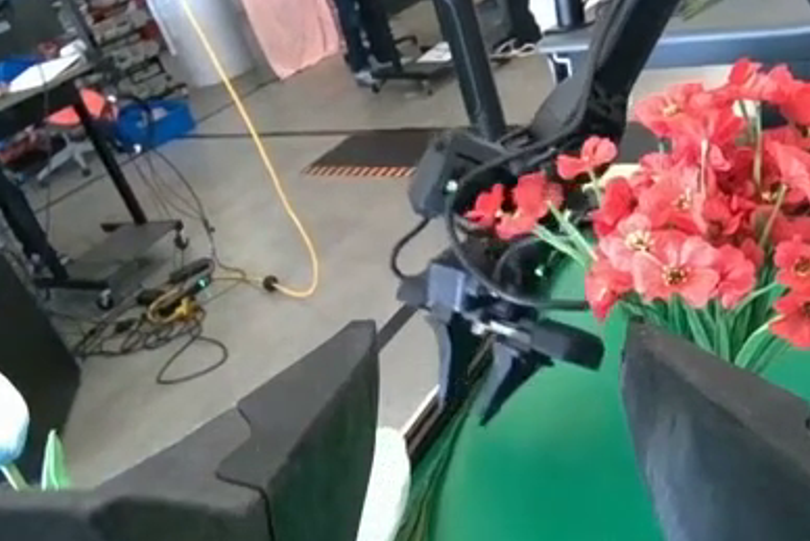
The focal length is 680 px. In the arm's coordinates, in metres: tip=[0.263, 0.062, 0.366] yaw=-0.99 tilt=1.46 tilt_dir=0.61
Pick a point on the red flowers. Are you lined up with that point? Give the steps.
Red flowers: at (748, 247)
Going straight down, the gripper lands: below the picture
Error right in the picture: about 0.106 m
Error up in the picture: about 0.180 m
Picture right, in the arm's axes = (cos(yaw), sin(yaw)) = (cos(-0.99), sin(-0.99)) = (0.549, -0.836)
Picture up, in the arm's axes = (-sin(yaw), cos(yaw)) = (0.836, 0.549)
Move = error right * picture right + error up * picture up = 0.106 * (0.549, -0.836) + 0.180 * (0.836, 0.549) = (0.209, 0.010) m
Target = tip + move = (0.263, 0.062) + (0.209, 0.010) = (0.472, 0.072) m
Distance to move = sqrt(0.209^2 + 0.010^2) = 0.209 m
Lined up (within 0.02 m)? 0.209 >= 0.02, so no
